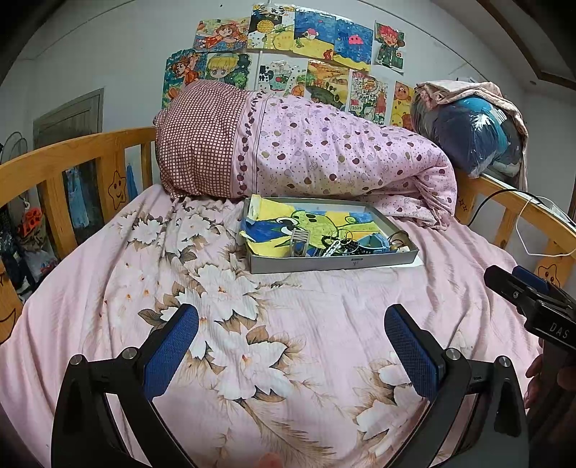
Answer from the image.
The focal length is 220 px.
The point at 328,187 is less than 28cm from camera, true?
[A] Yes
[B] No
[B]

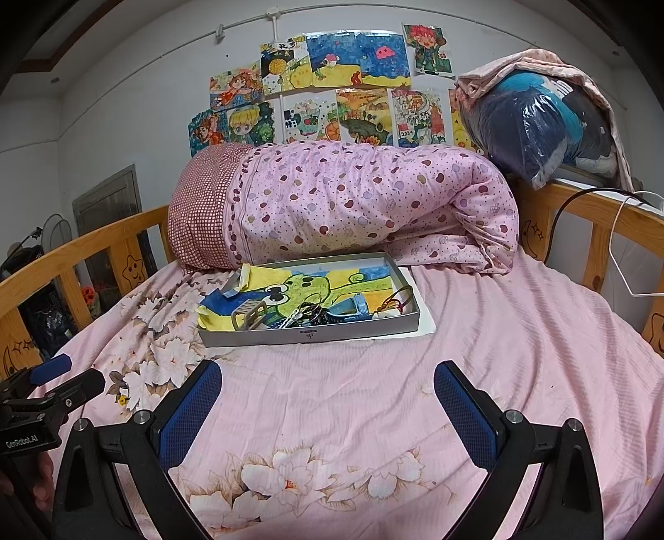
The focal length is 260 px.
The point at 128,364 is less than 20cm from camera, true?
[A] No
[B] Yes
[A]

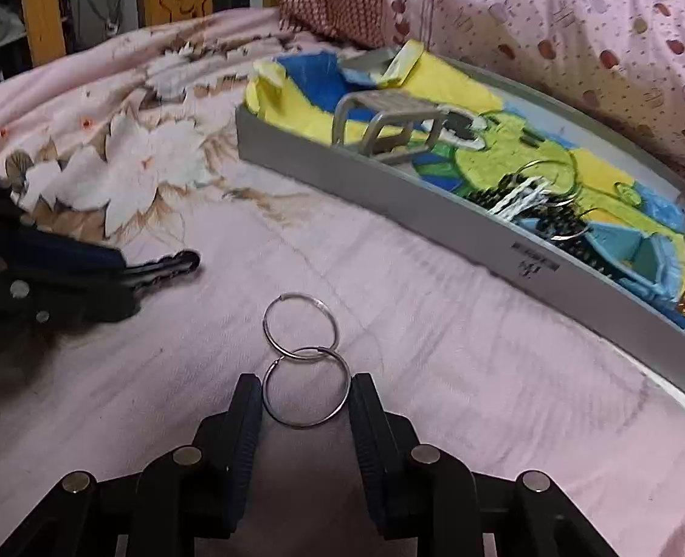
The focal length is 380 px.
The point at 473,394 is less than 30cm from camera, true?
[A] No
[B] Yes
[B]

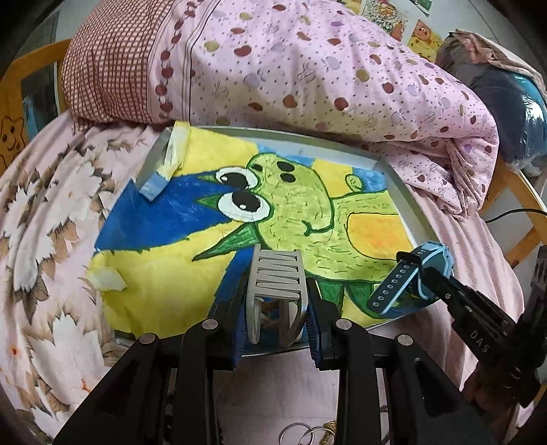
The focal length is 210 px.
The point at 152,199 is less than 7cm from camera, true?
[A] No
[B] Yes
[A]

